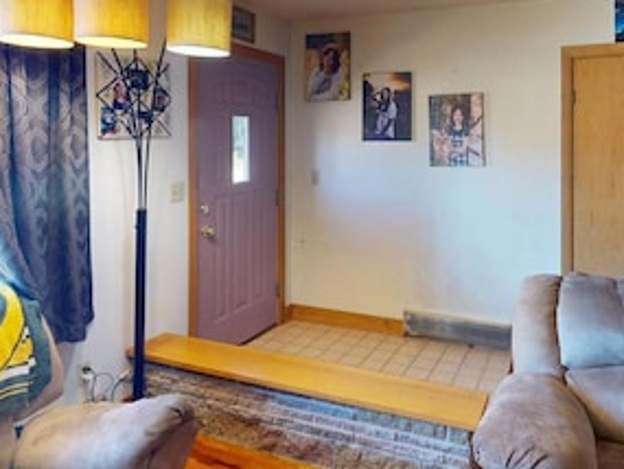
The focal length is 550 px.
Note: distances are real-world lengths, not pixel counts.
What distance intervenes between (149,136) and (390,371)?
6.06ft

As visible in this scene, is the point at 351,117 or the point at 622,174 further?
the point at 351,117

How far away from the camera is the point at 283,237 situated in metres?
4.13

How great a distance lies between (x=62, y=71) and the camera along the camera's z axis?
7.66ft

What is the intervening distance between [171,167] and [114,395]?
46.1 inches

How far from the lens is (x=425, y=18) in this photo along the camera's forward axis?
11.6 ft

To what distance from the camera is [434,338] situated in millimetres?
3709

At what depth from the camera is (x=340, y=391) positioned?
2318 millimetres

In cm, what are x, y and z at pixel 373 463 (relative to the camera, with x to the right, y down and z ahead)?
(26, 90, 222)

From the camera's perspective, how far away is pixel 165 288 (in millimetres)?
3106

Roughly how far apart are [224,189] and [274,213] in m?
0.62

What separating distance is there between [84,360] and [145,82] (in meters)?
1.33

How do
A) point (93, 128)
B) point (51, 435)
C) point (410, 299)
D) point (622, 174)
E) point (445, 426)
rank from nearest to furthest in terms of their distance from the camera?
point (51, 435) → point (445, 426) → point (93, 128) → point (622, 174) → point (410, 299)

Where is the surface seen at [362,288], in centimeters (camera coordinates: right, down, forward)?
(39, 38, 400)

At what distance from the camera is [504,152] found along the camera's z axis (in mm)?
3396

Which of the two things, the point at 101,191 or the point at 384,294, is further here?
the point at 384,294

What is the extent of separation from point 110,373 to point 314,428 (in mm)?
1071

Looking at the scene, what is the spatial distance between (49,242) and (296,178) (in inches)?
81.6

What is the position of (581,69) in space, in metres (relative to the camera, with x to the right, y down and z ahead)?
(1.67, -1.02, 3.13)

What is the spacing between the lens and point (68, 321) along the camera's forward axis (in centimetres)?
249

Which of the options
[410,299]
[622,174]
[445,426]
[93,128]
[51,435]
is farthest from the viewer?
[410,299]

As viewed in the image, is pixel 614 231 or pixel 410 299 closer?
pixel 614 231

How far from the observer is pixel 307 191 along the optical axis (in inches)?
163
